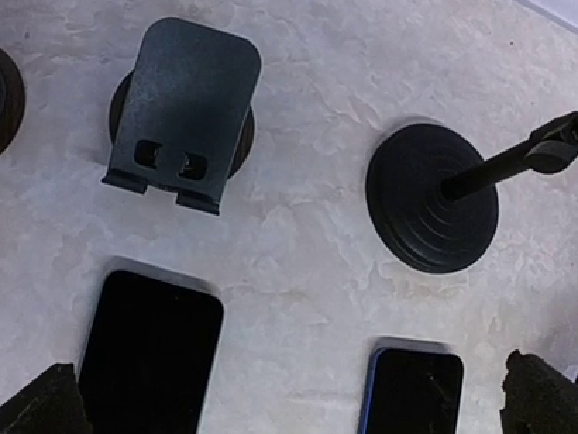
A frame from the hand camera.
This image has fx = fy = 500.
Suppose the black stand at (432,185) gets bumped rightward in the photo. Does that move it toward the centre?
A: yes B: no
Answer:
B
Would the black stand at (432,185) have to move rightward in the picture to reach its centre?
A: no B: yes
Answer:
A
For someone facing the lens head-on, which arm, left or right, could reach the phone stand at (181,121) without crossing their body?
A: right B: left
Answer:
A
